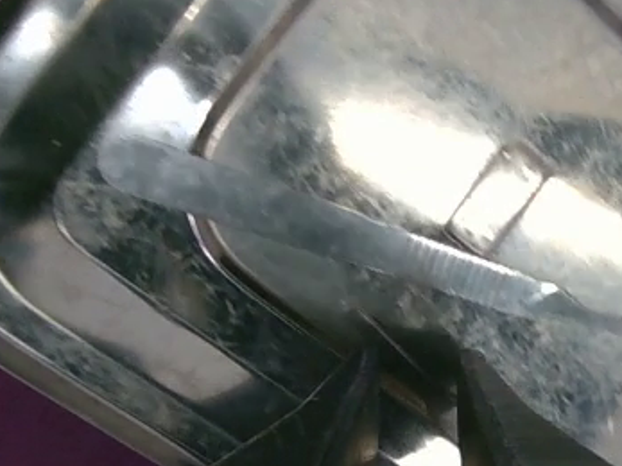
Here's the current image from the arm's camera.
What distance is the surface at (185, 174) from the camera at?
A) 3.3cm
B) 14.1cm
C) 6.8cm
B)
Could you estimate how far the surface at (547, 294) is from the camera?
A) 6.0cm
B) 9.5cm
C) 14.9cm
C)
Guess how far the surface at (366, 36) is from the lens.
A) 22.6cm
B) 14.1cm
B)
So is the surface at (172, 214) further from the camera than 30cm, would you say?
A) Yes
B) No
B)
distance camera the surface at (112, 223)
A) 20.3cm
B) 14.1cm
B)
